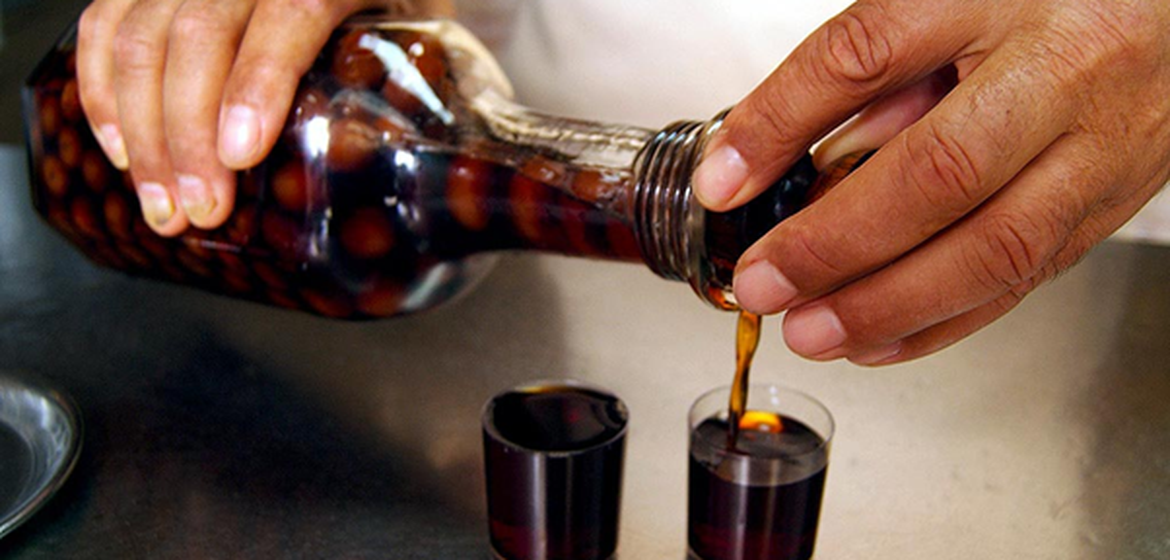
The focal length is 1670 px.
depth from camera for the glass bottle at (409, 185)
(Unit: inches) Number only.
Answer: 21.4
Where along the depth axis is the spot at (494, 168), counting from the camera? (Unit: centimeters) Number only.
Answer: 53.2
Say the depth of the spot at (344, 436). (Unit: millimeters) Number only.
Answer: 586
